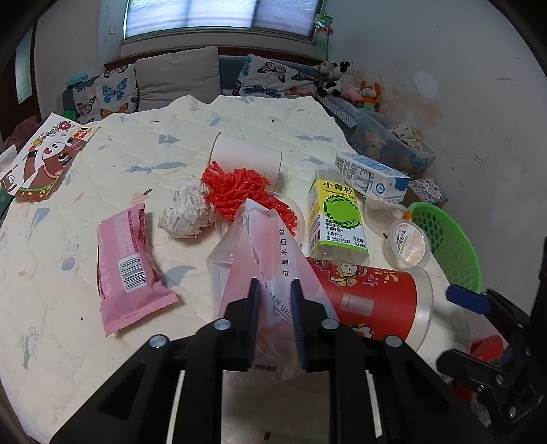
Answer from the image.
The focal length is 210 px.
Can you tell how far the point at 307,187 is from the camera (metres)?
0.295m
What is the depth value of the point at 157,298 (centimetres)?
15.0cm
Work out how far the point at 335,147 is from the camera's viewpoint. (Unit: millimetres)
400mm
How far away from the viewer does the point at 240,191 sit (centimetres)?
17.8cm
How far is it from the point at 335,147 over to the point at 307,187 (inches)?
6.8in
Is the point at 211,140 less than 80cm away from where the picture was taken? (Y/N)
Y
